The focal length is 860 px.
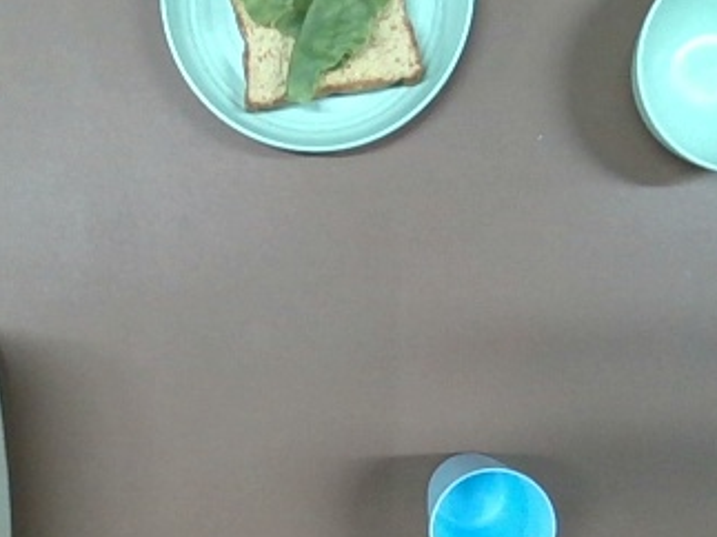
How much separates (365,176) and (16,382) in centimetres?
28.2

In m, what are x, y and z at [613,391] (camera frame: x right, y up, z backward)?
(0.176, -0.086, -0.607)

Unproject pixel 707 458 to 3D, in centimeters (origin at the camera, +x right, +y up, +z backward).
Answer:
(24.3, -13.4, -61.2)

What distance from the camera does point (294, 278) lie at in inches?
23.37

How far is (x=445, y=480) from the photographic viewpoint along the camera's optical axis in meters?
0.564

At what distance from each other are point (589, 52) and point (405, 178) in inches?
5.76

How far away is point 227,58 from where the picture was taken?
576 mm

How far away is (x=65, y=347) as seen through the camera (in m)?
0.586

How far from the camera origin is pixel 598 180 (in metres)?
0.603

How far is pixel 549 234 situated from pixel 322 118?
17.2 centimetres

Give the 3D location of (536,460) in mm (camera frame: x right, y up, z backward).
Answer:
(124, -135, -606)

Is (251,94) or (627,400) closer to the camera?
(251,94)

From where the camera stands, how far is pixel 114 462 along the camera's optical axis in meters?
0.589

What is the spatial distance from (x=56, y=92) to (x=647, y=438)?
0.471 metres

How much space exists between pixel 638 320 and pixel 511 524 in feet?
0.543

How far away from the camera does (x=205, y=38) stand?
1.890 ft

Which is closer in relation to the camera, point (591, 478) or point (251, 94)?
point (251, 94)

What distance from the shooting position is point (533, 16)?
59.9cm

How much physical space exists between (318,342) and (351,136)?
140 mm

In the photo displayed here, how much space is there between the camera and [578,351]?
0.605 m
